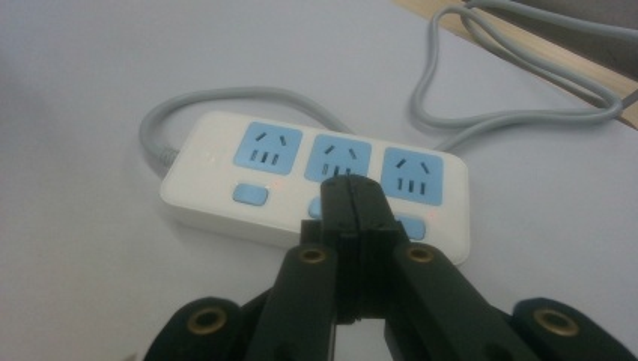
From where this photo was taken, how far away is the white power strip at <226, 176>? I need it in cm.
Looks like 18.2 centimetres.
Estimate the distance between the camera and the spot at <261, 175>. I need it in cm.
Around 18.3 centimetres.
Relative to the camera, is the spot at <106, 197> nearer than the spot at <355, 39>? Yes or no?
Yes
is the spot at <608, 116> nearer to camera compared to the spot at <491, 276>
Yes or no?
No
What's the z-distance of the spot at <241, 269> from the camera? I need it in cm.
It's roughly 18.4 centimetres from the lens.
